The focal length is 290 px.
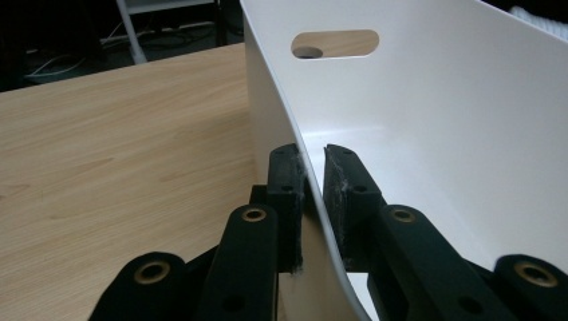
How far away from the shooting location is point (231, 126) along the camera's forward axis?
0.338 meters

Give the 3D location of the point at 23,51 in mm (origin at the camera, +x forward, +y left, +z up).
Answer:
(1607, 1449, 610)

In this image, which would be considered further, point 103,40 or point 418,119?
point 103,40

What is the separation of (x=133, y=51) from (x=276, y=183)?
6.134 ft

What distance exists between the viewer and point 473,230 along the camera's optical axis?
239 millimetres

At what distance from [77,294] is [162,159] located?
136 millimetres

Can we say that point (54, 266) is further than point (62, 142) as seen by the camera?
No

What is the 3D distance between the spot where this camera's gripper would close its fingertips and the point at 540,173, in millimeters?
189

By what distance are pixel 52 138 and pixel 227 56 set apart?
0.261 meters

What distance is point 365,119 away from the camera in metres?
0.325

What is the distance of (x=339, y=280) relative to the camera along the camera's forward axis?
0.068 meters

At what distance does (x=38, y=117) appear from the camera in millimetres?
341

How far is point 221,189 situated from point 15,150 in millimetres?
226

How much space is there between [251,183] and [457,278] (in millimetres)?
232

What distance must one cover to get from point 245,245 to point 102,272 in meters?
0.205

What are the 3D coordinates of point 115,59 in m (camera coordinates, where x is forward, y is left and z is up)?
(1.676, 0.976, 0.590)

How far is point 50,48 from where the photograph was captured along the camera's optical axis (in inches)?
61.41

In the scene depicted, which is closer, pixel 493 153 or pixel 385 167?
pixel 493 153

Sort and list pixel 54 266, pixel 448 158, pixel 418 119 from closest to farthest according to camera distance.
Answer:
pixel 54 266, pixel 448 158, pixel 418 119

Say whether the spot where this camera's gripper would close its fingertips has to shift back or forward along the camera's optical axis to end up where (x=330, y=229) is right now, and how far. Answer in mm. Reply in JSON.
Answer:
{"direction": "back", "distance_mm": 37}

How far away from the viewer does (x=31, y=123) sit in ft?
1.091

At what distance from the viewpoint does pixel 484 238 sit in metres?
0.232

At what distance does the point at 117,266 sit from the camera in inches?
8.46

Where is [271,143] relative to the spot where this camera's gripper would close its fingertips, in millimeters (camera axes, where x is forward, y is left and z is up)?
(65, 17, 18)

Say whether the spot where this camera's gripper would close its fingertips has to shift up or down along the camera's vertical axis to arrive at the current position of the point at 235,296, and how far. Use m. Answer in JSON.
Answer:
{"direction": "down", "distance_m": 0.016}

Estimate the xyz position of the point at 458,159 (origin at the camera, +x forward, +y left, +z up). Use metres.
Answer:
(0.259, -0.156, 0.001)

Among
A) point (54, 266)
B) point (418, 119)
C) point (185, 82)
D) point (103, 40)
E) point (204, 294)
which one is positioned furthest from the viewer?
point (103, 40)
